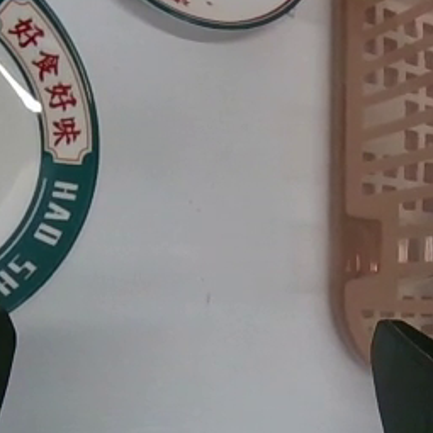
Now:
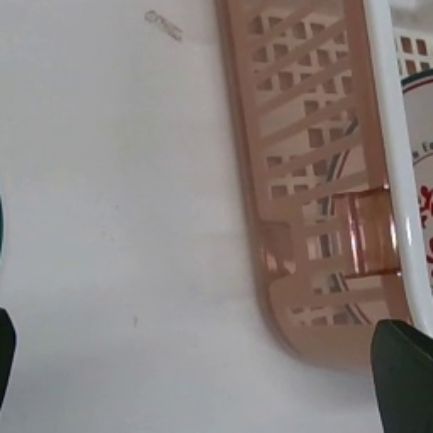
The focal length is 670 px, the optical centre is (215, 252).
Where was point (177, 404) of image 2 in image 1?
[236, 391]
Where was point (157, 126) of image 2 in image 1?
[257, 101]
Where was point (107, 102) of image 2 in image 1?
[213, 68]
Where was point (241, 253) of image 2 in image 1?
[321, 247]
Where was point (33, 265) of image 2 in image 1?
[116, 222]
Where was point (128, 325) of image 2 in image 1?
[200, 300]
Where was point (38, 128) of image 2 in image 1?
[142, 82]
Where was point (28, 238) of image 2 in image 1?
[115, 194]
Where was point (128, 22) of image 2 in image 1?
out of view
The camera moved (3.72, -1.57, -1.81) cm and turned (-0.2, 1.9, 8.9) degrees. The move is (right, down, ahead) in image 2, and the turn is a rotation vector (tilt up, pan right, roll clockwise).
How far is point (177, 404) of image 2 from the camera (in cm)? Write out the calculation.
Match in image 1: (236, 391)
Lens distortion: small
Corrected for the turn = (236, 391) rotated by (0.2, -1.9, -8.9) degrees = (235, 385)
Parallax in x = 235 − 177 = 58 px
Pixels from centre = 235 − 215 = 20 px
Depth = (focal length × move right − pixels from centre × move ahead) / parallax = (670 × 3.72 − 20 × (-1.81)) / 58 = (2492.4 − (-36.2)) / 58 = 2528.6 / 58 = 43.6 cm
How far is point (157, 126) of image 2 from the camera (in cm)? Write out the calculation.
Match in image 1: (257, 101)
Lens distortion: small
Corrected for the turn = (257, 101) rotated by (0.2, -1.9, -8.9) degrees = (211, 96)
Parallax in x = 211 − 157 = 54 px
Pixels from centre = 211 − 215 = -4 px
Depth = (focal length × move right − pixels from centre × move ahead) / parallax = (670 × 3.72 − (-4) × (-1.81)) / 54 = (2492.4 − 7.24) / 54 = 2485.16 / 54 = 46.0 cm
